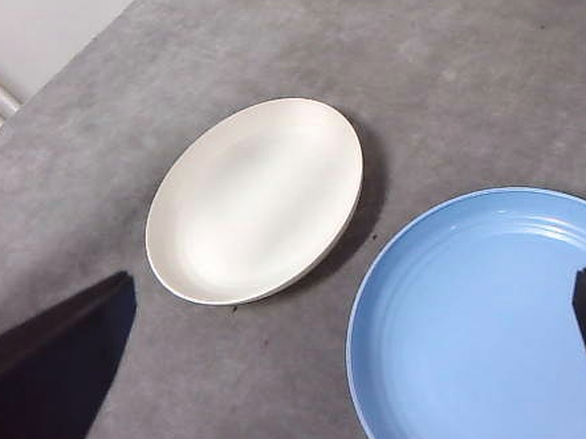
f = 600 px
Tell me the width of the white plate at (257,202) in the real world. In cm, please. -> 19.9
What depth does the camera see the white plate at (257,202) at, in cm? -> 51.7
